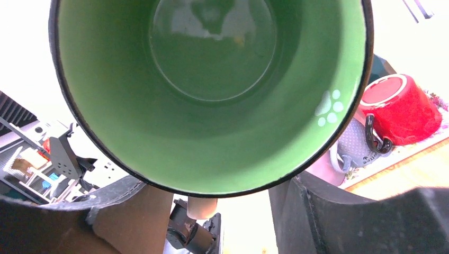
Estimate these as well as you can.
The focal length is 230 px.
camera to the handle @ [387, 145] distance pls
Approx. 36.6 cm
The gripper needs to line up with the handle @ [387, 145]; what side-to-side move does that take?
Right: 27.4 cm
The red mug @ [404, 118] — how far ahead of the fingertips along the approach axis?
Approx. 14.3 cm
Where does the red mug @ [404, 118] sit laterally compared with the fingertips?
Right: 27.9 cm
